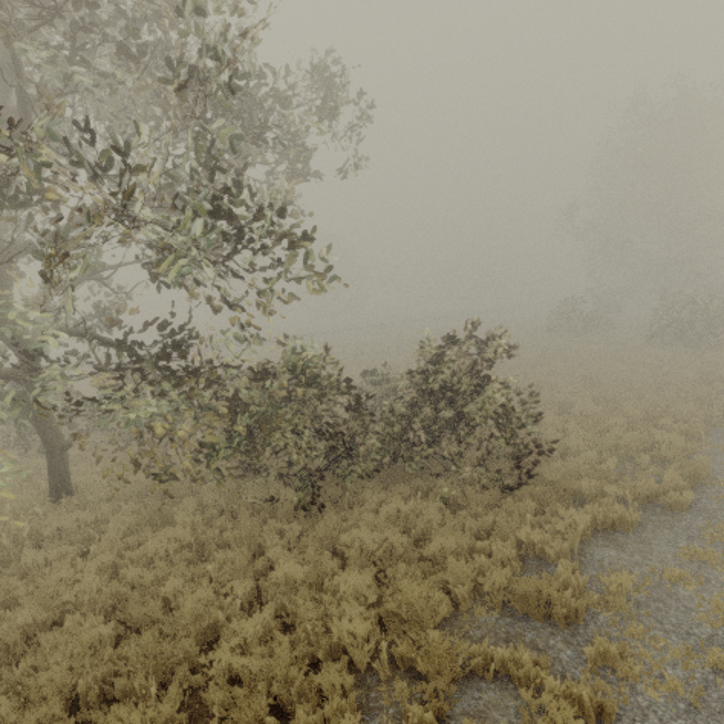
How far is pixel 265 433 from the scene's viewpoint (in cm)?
868

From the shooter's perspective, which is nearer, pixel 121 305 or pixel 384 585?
pixel 384 585

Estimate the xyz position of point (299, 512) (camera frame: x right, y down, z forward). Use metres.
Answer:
(-1.31, 3.10, 9.89)

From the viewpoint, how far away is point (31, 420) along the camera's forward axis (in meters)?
10.5

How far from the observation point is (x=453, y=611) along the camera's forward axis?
7.10 m

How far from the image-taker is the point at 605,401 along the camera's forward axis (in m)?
17.0

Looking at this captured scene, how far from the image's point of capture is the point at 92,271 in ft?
37.3

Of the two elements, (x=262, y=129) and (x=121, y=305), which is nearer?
(x=262, y=129)

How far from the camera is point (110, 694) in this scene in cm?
575

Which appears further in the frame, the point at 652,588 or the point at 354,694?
the point at 652,588

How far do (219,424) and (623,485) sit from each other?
29.0ft

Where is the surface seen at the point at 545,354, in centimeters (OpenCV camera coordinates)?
(1075, -37, 2975)

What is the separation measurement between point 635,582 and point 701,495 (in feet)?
13.8

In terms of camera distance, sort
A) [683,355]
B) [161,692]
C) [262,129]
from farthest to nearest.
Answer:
[683,355] → [262,129] → [161,692]

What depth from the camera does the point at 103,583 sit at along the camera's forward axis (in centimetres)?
733

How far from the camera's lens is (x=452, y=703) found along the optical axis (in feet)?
17.2

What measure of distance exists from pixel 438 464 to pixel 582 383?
469 inches

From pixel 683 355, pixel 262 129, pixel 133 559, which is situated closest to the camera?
pixel 133 559

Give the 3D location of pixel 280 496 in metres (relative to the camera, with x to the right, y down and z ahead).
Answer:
(-1.75, 2.89, 10.24)
